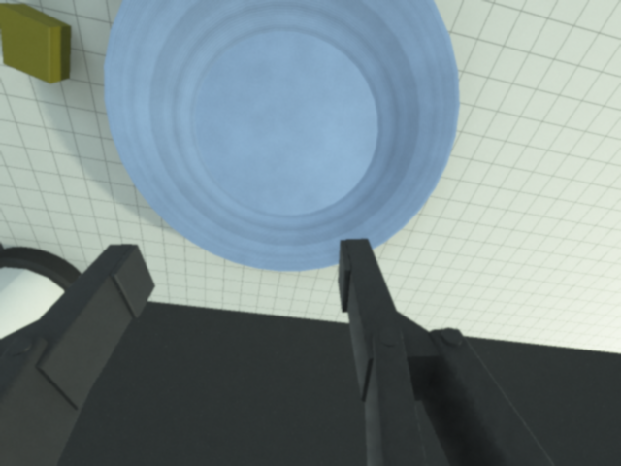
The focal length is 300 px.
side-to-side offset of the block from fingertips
13.4 cm to the left.
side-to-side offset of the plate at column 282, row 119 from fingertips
0.8 cm to the right.
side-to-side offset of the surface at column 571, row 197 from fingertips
26.8 cm to the right.
